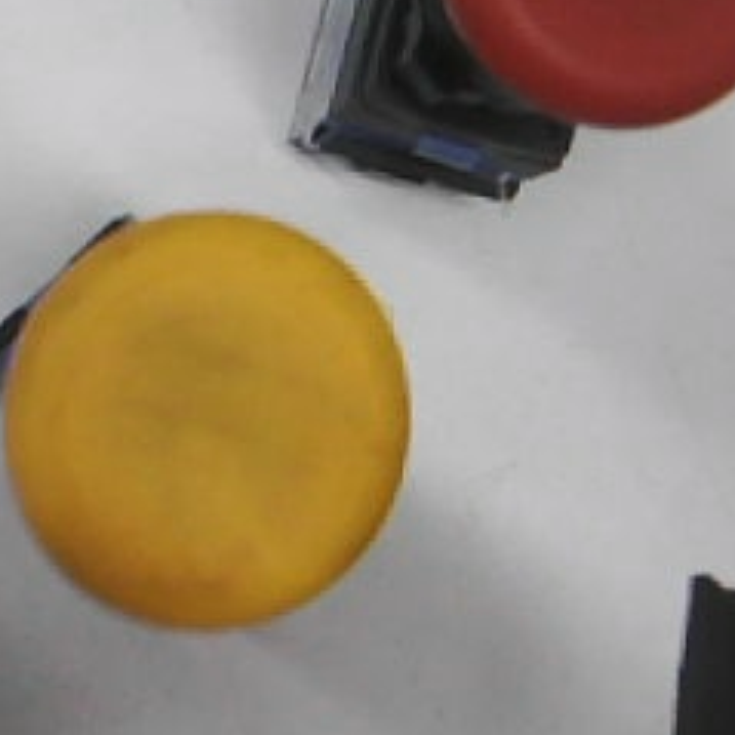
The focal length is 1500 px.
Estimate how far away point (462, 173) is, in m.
0.205
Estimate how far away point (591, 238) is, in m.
0.227
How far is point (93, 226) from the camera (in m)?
0.213
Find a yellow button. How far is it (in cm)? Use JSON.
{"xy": [204, 389], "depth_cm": 13.9}
